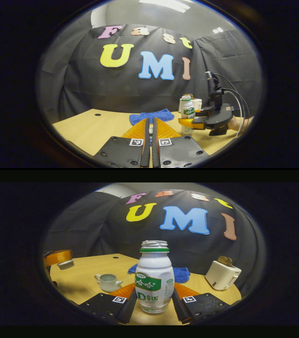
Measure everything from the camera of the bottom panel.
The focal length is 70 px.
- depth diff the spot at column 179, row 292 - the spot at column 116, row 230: -52 centimeters
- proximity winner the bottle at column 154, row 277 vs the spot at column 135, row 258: The bottle at column 154, row 277
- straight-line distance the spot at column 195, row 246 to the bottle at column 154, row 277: 48 centimeters
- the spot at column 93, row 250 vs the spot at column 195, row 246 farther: The spot at column 93, row 250
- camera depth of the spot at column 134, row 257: 65 centimeters
